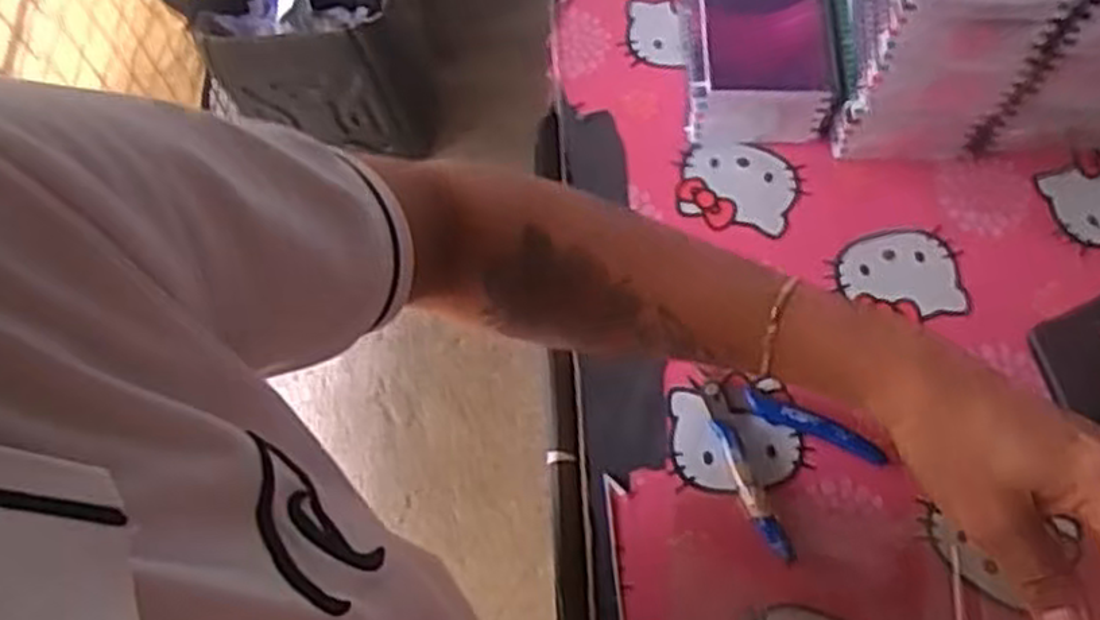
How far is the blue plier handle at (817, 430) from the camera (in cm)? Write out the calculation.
Edge pixels: (746, 398), (888, 458)
Actual size parallel to the image plane ≈ 9.3 cm
Size in pixels = √((888 − 746)² + (458 − 398)²) = 154 px
Focal length ≈ 960 px
Distance from the camera = focal length × actual size / size in pixels = 960 × 9.3 / 154 = 58.0 cm
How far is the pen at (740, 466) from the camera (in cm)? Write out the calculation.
Edge pixels: (705, 384), (784, 561)
Actual size parallel to the image plane ≈ 11.4 cm
Size in pixels = √((784 − 705)² + (561 − 384)²) = 194 px
Distance from the camera = focal length × actual size / size in pixels = 960 × 11.4 / 194 = 56.4 cm
